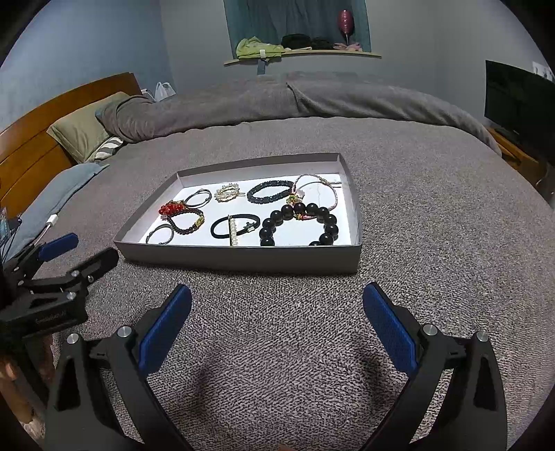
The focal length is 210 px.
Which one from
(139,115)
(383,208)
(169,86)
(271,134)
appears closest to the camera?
(383,208)

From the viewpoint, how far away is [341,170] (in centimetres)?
28.6

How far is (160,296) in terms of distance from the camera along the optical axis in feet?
0.621

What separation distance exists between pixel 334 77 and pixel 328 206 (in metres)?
1.082

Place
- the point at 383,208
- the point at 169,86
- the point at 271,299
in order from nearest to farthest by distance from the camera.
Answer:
the point at 271,299 < the point at 383,208 < the point at 169,86

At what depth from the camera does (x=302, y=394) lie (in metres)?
0.106

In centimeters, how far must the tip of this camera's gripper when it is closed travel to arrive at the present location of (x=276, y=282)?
5.5

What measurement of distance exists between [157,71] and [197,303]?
95.94 inches

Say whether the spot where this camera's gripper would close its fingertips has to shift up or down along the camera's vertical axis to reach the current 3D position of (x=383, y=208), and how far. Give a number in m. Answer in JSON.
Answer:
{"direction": "up", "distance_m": 0.060}

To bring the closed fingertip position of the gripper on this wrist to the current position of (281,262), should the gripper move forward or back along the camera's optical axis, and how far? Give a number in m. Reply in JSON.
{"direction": "forward", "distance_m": 0.052}

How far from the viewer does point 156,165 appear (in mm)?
522

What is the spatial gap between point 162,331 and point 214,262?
12.6cm

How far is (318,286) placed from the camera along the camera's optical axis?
0.173 m

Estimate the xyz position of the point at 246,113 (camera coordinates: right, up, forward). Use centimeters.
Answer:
(-10.1, 40.4, 67.4)

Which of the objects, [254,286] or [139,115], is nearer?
[254,286]

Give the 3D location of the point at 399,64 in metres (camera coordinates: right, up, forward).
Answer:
(1.279, 1.672, 1.420)

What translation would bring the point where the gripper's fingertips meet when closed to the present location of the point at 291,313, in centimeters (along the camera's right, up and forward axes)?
(1.2, -3.0, 2.8)

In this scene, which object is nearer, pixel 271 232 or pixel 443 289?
pixel 443 289

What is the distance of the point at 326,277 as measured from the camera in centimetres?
17.9

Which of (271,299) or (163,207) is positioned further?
(163,207)

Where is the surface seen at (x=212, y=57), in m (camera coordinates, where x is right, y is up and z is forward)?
(-0.668, 1.818, 1.671)

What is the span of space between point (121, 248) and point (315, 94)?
683mm

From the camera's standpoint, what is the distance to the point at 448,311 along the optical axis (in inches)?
4.84

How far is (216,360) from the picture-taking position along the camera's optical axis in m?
0.132

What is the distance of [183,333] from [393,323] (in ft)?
0.524

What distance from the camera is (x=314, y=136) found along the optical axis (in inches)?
18.73

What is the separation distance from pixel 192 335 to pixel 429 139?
2.012ft
